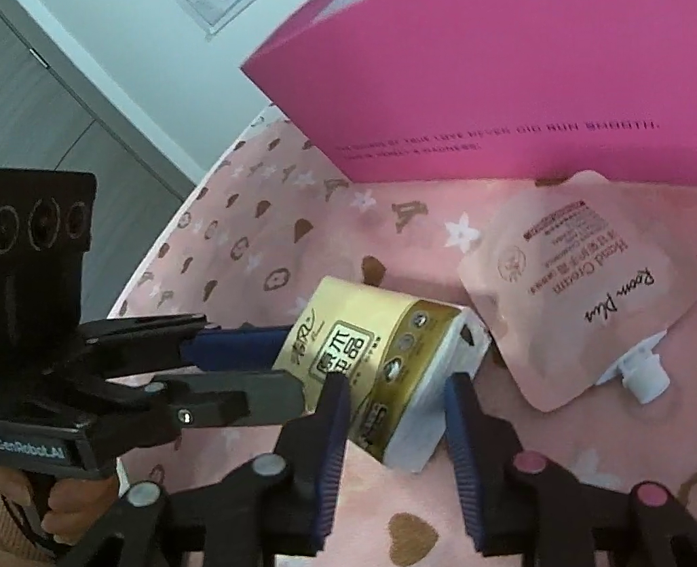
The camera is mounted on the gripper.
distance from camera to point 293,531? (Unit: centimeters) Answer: 6.7 cm
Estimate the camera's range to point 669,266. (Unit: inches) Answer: 4.2 in
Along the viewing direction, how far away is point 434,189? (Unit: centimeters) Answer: 21.1 cm
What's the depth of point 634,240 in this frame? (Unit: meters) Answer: 0.116 m
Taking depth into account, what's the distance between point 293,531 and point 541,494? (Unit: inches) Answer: 1.8 in
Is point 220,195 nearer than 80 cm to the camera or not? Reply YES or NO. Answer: YES
